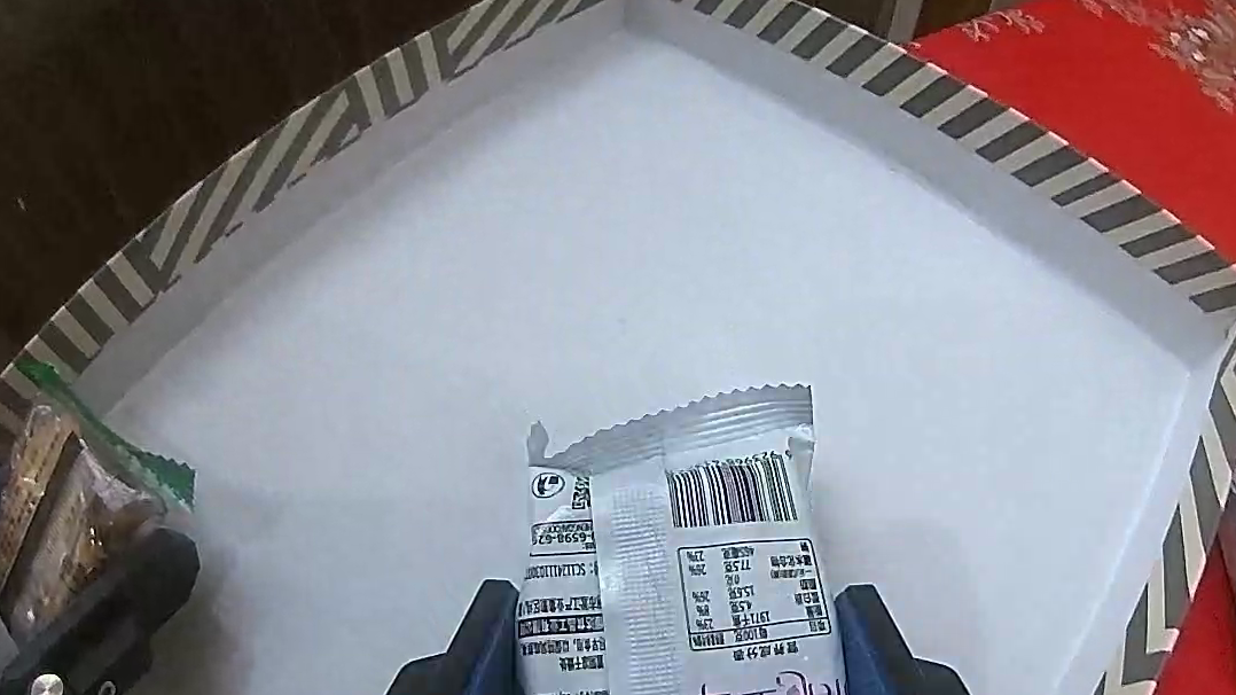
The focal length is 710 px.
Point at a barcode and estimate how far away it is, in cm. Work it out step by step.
Pixel: (733, 491)
Opposite edges: (669, 498), (790, 485)
Size in pixels = √((790 − 669)² + (498 − 485)²) = 122 px
True size ≈ 2.1 cm
Depth = focal length × true size / size in pixels = 710 × 2.1 / 122 = 12.2 cm
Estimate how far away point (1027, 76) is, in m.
0.230
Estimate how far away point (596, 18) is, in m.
0.206
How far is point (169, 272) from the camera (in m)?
0.142
